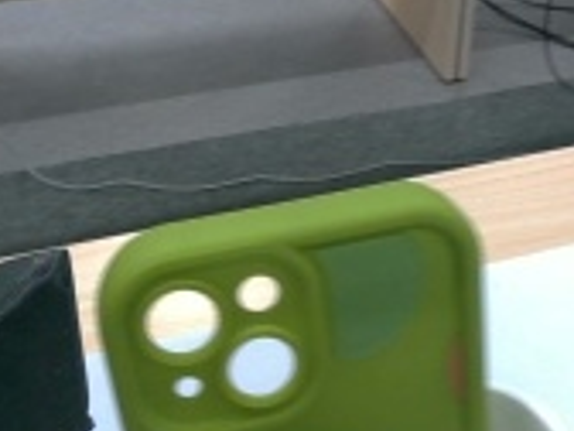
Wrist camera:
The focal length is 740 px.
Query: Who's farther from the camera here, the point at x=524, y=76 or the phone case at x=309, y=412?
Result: The point at x=524, y=76.
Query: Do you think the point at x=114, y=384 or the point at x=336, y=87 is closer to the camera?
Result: The point at x=114, y=384.
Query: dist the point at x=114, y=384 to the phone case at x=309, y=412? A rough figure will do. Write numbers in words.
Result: Four centimetres.
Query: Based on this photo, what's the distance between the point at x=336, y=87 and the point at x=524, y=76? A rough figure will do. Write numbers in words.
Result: Forty-six centimetres.
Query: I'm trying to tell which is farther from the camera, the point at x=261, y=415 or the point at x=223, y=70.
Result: The point at x=223, y=70.
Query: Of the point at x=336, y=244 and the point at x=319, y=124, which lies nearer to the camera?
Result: The point at x=336, y=244.
